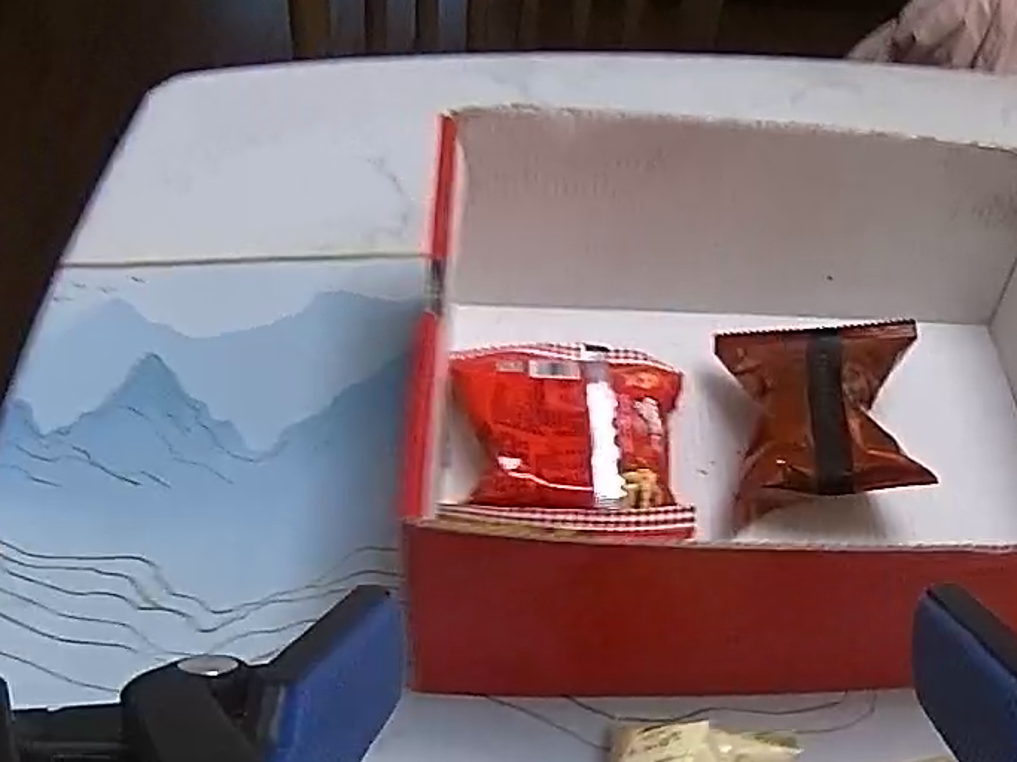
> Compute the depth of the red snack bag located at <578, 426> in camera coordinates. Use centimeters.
43.7 cm.
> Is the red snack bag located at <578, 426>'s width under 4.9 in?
Yes.
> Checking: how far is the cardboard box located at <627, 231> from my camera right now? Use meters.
0.499 m.
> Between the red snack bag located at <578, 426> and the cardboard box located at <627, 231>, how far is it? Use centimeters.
10.5 cm.
